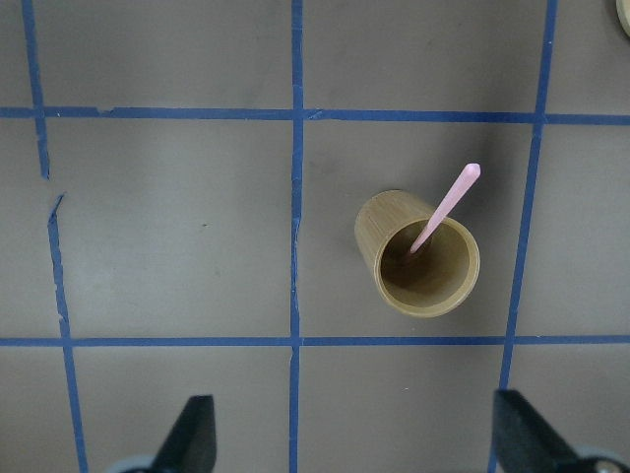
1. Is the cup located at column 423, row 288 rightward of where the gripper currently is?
yes
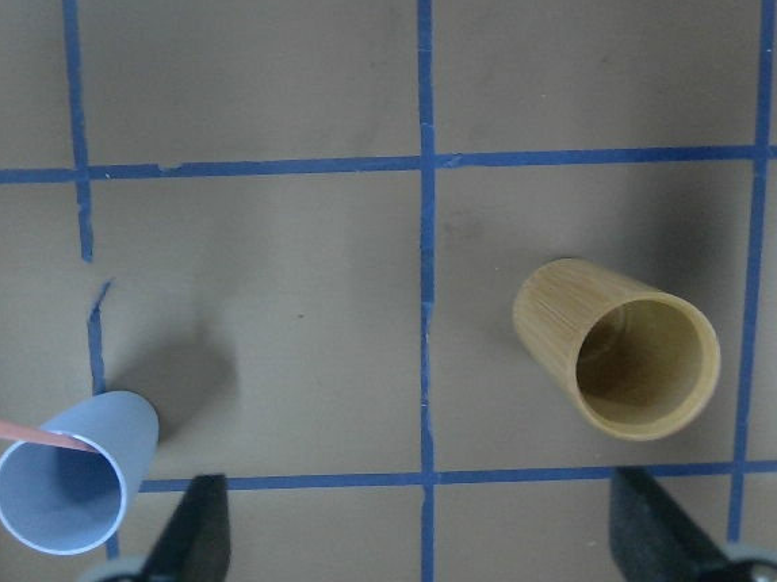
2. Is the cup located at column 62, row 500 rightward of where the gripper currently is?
no
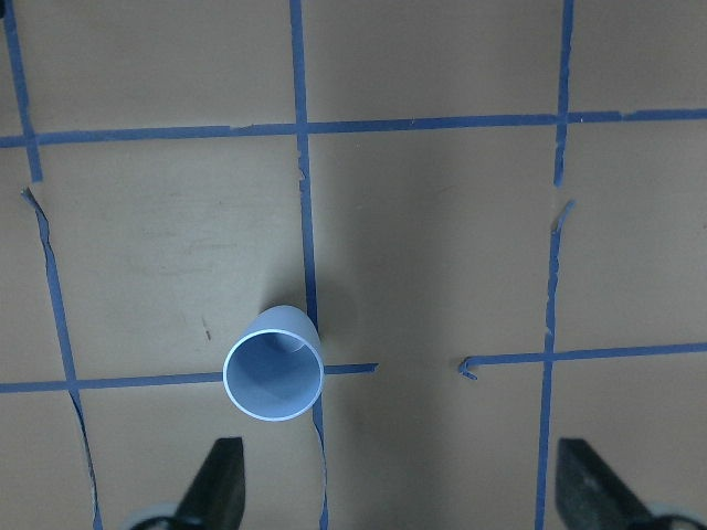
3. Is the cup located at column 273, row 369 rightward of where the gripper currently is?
no
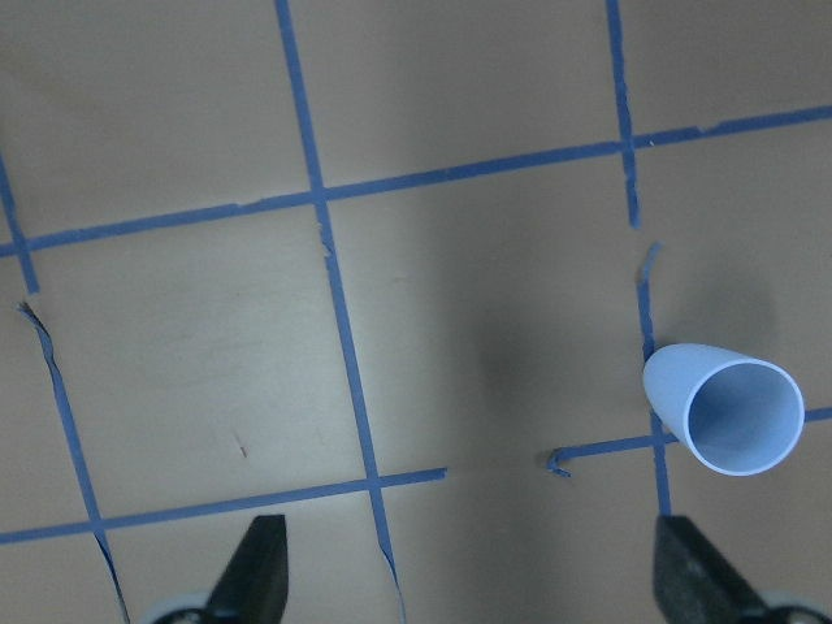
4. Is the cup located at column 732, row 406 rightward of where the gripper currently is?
yes
